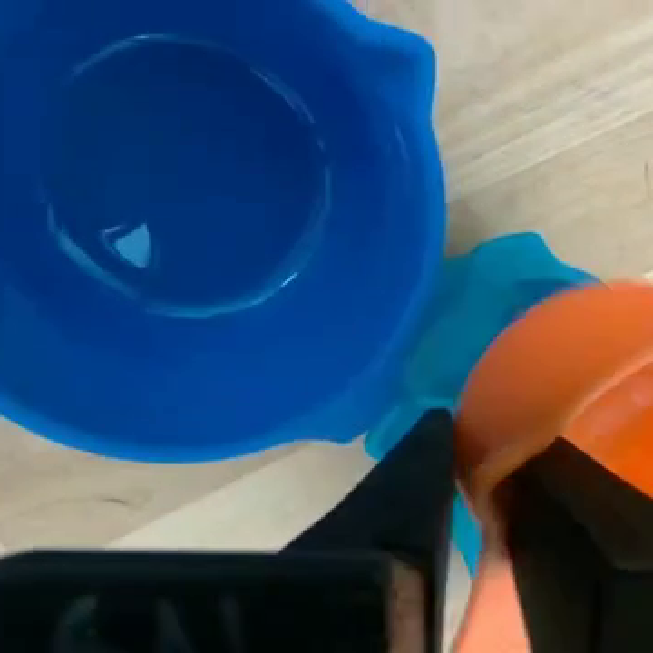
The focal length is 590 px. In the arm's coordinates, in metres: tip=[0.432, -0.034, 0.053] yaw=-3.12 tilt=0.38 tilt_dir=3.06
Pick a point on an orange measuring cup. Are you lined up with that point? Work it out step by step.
Orange measuring cup: pixel (561, 381)
Where the gripper would land: (443, 400)
Error right in the picture ~ 0.003 m
Error up in the picture ~ 0.019 m
Picture right, in the arm's axes = (cos(yaw), sin(yaw)) = (cos(-3.12), sin(-3.12)) = (-1.000, -0.022)
Picture up, in the arm's axes = (-sin(yaw), cos(yaw)) = (0.022, -1.000)
Move = error right * picture right + error up * picture up = 0.003 * (-1.000, -0.022) + 0.019 * (0.022, -1.000) = (-0.003, -0.019) m
Target = tip + move = (0.432, -0.034) + (-0.003, -0.019) = (0.429, -0.053) m
Distance to move = sqrt((-0.003)**2 + (-0.019)**2) = 0.019 m
Lined up (within 0.02 m)? 0.019 < 0.02, so yes
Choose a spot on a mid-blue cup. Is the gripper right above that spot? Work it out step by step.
Mid-blue cup: pixel (138, 171)
Where the gripper would land: (443, 400)
Error right in the picture ~ -0.052 m
Error up in the picture ~ 0.043 m
Picture right, in the arm's axes = (cos(yaw), sin(yaw)) = (cos(-3.12), sin(-3.12)) = (-1.000, -0.022)
Picture up, in the arm's axes = (-sin(yaw), cos(yaw)) = (0.022, -1.000)
Move = error right * picture right + error up * picture up = -0.052 * (-1.000, -0.022) + 0.043 * (0.022, -1.000) = (0.053, -0.042) m
Target = tip + move = (0.432, -0.034) + (0.053, -0.042) = (0.485, -0.076) m
Distance to move = sqrt(0.053**2 + (-0.042)**2) = 0.068 m
Lined up (within 0.02 m)? 0.068 >= 0.02, so no
